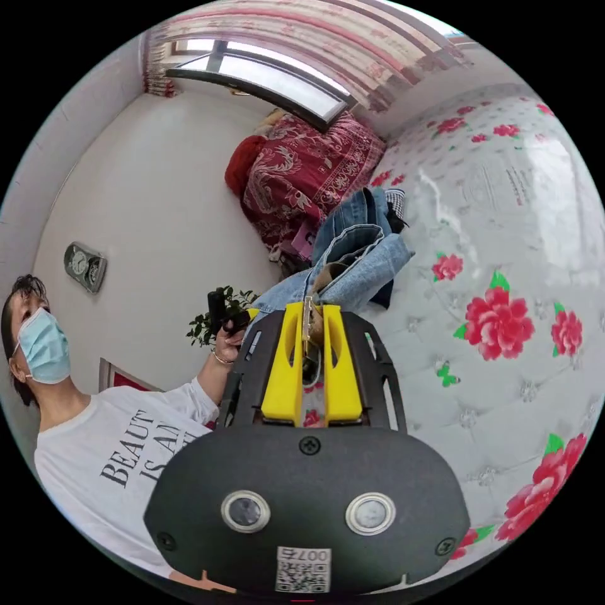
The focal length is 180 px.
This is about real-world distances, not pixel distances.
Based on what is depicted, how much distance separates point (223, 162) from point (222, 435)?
187.1 centimetres

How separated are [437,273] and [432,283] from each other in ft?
0.11

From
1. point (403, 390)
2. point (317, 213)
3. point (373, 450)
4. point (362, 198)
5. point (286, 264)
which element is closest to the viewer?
point (373, 450)

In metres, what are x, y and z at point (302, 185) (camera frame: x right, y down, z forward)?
(-0.013, -0.701, 0.851)

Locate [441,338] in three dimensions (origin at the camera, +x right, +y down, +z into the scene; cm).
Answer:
(31.0, 6.0, 33.2)

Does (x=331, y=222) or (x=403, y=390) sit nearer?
(x=403, y=390)

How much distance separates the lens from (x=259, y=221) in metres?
1.34

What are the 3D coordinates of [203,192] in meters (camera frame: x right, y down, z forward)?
(-0.775, -0.915, 1.063)

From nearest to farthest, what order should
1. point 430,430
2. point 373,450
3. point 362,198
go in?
point 373,450 < point 430,430 < point 362,198

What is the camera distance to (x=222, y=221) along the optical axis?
117.9 centimetres

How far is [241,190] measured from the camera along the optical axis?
3.803ft

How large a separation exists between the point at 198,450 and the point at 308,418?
2.062 feet

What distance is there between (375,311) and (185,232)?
1.26 meters

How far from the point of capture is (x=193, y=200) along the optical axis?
1014 mm

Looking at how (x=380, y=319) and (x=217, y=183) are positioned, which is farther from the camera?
(x=217, y=183)

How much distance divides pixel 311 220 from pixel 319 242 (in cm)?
34.4

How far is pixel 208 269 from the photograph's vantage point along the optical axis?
1.11 meters

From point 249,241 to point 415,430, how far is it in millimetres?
1489

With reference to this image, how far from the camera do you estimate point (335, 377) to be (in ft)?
0.24

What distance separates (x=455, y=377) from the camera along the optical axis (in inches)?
10.53

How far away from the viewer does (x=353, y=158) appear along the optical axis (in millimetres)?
911

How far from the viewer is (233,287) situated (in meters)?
1.22

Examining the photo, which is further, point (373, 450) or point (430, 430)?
point (430, 430)
